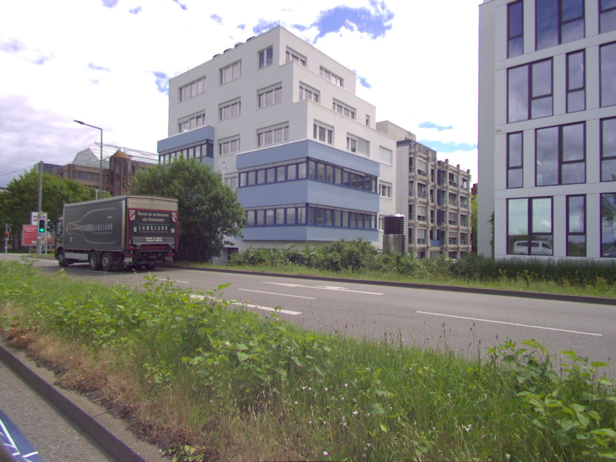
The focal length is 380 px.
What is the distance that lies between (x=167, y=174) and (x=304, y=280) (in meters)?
11.7

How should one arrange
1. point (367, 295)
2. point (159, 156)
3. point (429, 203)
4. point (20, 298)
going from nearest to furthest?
point (20, 298), point (367, 295), point (159, 156), point (429, 203)

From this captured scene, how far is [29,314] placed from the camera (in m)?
5.95

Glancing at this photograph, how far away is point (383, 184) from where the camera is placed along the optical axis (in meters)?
42.5

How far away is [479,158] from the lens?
27.6 metres

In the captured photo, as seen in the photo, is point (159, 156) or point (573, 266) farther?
point (159, 156)

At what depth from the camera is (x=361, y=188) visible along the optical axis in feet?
133

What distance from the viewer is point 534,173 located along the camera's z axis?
20.1 meters

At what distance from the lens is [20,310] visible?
20.5 feet

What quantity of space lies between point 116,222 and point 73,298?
38.0 feet

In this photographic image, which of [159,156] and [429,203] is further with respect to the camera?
[429,203]

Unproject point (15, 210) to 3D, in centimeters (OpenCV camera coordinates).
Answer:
(-5123, -344, 6661)

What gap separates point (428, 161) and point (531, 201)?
4363cm

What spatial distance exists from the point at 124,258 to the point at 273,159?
18360 millimetres

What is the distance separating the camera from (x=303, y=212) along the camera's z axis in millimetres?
32442

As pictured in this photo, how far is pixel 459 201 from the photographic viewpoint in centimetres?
7323

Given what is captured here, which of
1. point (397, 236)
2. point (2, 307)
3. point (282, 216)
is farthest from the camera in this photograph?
point (282, 216)

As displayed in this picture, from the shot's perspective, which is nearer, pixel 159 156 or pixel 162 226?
pixel 162 226

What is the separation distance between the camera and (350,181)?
35803mm

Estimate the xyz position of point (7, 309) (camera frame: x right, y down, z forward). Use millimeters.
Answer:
(-4920, 1250, 6233)

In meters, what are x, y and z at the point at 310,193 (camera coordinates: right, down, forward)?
(0.17, -2.93, 30.96)

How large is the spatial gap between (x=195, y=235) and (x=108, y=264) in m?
4.41

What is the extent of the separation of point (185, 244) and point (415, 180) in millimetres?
47038
